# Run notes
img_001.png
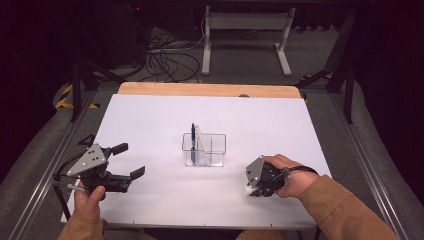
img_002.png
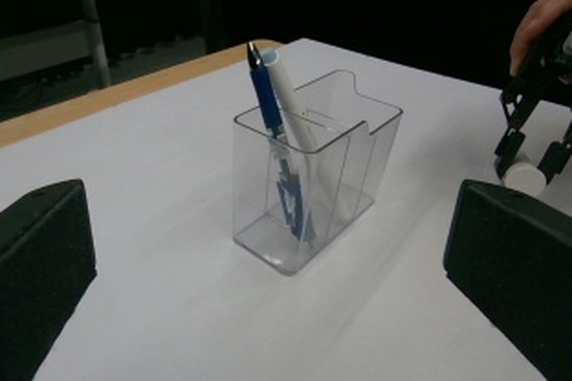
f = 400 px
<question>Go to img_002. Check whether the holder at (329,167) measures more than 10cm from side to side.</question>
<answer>yes</answer>
